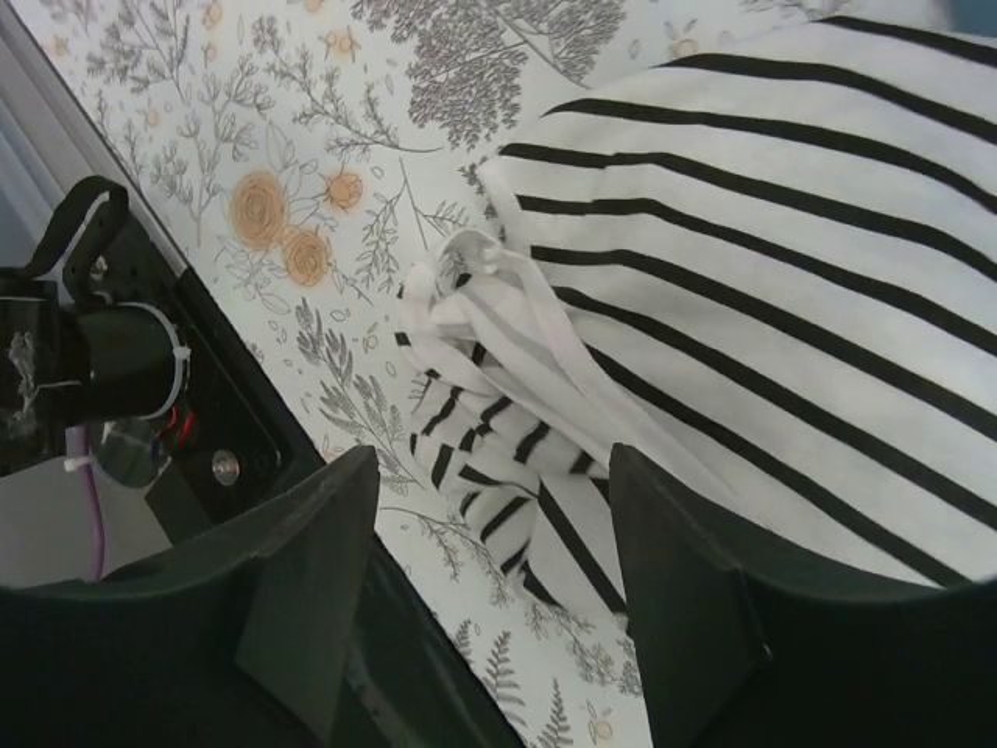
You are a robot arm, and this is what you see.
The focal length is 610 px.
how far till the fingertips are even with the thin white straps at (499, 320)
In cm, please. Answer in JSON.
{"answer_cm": 7.0}
